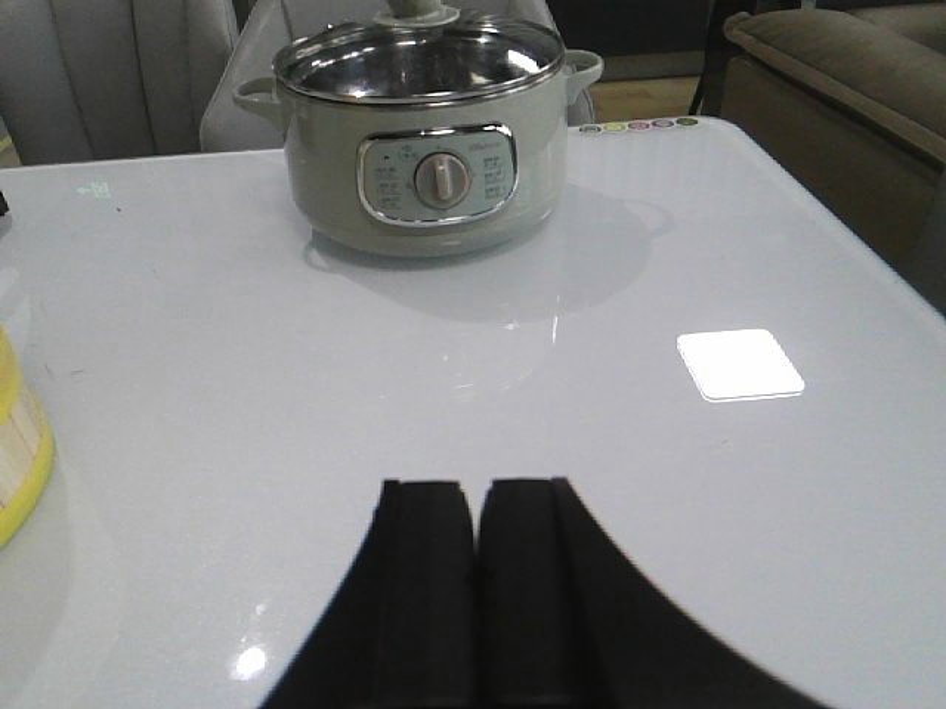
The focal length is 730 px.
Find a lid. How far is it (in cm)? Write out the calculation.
Location: (497, 67)
Edge pixels: (277, 76), (562, 44)
Size in the image = √((562 − 277)² + (76 − 44)²) = 287 px
True size ≈ 23.6 cm
Distance from the camera = focal length × true size / size in the image = 730 × 23.6 / 287 = 60.0 cm
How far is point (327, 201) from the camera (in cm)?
58.0
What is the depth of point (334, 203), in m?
0.575
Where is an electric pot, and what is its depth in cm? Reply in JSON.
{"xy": [422, 124], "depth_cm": 52.4}
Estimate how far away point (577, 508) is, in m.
0.105
